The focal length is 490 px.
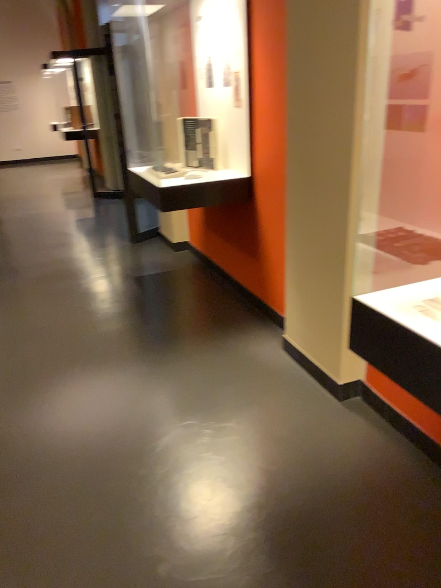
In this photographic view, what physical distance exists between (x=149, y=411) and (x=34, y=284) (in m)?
2.15

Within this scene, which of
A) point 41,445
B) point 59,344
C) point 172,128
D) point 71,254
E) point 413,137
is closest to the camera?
point 413,137

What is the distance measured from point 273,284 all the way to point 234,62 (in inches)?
52.6

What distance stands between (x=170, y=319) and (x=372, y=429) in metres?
1.57

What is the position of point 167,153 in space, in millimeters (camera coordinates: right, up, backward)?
(-389, 1002, -3643)

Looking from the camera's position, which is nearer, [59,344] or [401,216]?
[401,216]

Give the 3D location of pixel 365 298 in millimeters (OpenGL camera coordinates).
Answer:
(356, -27, -1188)

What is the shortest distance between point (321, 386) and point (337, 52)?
1.49 meters

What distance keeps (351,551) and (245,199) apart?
2.10 m

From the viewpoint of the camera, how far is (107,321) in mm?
3264

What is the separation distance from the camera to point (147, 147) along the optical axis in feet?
15.3

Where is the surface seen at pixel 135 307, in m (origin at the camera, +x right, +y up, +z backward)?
(-0.60, -0.14, -3.45)

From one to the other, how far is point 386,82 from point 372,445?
1456 mm

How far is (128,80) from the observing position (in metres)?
4.57

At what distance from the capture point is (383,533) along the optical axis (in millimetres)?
1619

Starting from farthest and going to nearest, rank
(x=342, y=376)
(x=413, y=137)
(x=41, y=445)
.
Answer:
(x=342, y=376)
(x=41, y=445)
(x=413, y=137)

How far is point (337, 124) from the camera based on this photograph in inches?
74.7

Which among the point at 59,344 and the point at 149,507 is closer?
the point at 149,507

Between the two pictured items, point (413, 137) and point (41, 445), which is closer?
point (413, 137)

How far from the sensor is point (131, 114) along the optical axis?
4.64m

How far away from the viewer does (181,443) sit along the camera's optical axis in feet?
6.84

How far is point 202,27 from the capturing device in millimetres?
3125

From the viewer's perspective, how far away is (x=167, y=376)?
2.59 meters
